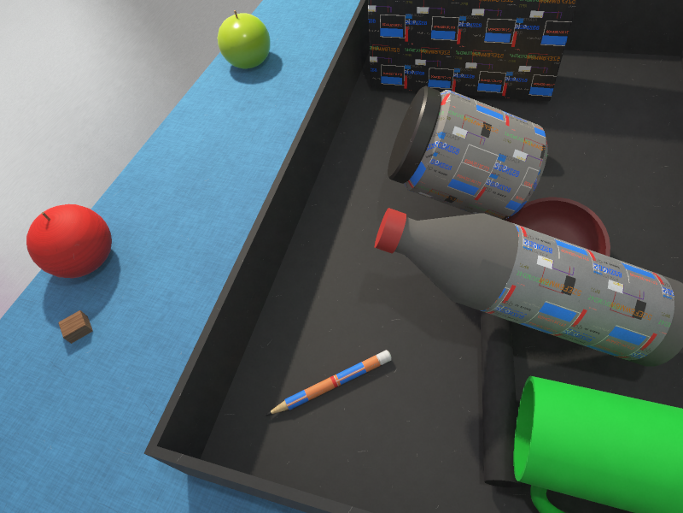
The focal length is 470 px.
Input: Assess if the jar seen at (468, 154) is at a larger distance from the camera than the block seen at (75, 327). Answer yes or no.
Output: no
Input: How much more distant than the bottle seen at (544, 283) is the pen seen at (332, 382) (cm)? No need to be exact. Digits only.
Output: 8
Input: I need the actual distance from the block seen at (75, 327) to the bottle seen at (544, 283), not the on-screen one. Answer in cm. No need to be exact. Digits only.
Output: 41
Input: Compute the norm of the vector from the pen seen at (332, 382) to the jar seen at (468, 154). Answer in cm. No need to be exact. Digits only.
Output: 21
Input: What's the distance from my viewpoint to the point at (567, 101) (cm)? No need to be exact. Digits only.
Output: 56
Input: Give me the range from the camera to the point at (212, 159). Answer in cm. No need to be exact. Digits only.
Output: 58
